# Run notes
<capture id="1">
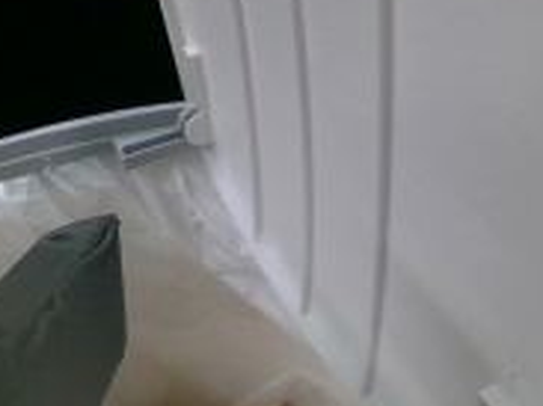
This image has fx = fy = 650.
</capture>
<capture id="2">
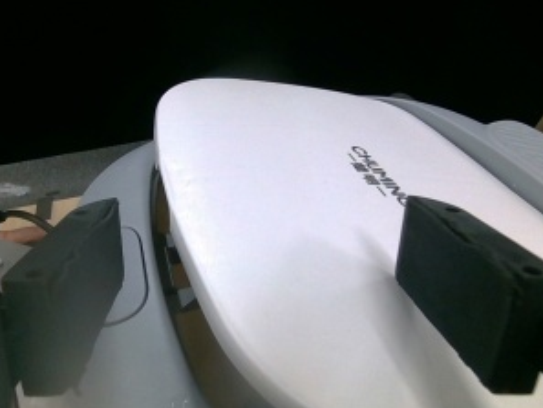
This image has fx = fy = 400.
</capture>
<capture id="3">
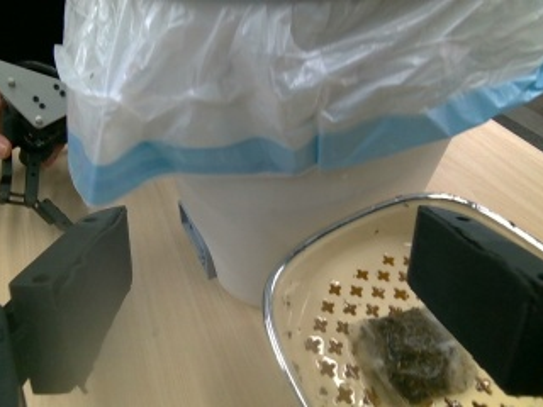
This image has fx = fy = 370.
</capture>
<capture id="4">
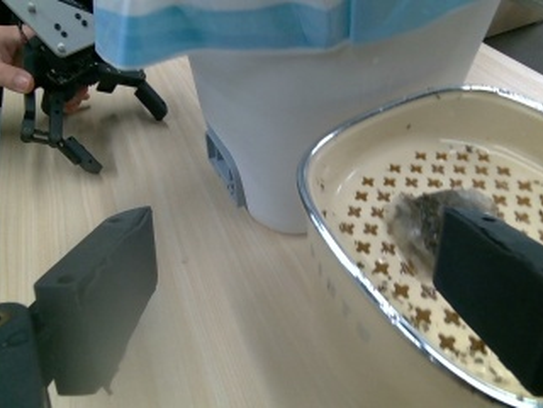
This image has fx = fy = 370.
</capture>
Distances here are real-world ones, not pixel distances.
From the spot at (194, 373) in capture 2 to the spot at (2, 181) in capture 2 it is 1769 millimeters.
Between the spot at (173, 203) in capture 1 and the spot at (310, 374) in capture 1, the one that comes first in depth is the spot at (173, 203) in capture 1.
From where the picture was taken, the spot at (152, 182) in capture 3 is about 406 millimeters away.
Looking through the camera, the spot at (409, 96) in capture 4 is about 201 millimeters away.
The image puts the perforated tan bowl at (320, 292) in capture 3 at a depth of 200 millimeters.
